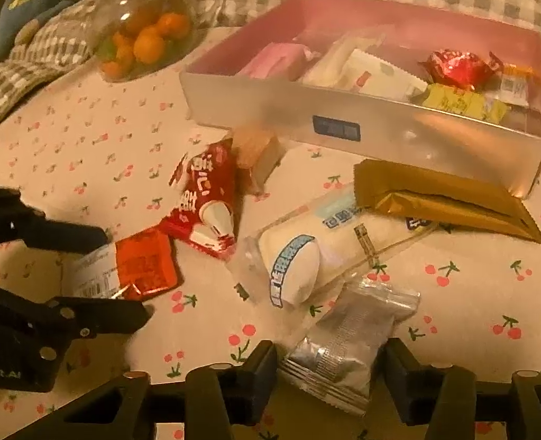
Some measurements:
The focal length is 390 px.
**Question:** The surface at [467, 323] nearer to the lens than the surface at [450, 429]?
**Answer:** No

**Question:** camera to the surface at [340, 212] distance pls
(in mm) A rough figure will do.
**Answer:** About 186 millimeters

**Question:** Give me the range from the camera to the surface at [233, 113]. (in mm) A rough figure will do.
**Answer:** About 282 millimeters

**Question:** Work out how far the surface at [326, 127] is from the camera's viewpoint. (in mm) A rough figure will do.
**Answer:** About 246 millimeters

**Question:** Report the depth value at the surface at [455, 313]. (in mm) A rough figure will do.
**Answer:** About 164 millimeters

